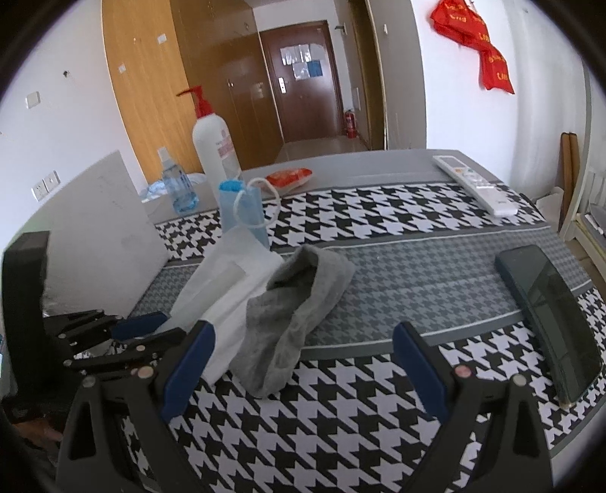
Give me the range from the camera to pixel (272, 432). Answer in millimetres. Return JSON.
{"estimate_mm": 113}

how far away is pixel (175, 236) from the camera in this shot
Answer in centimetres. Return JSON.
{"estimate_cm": 31.8}

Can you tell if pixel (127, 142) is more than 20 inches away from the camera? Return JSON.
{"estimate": true}

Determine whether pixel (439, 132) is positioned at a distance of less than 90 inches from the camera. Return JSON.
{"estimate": true}

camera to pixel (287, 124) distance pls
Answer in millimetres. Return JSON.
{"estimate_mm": 3273}

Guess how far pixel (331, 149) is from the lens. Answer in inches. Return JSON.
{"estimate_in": 112.1}

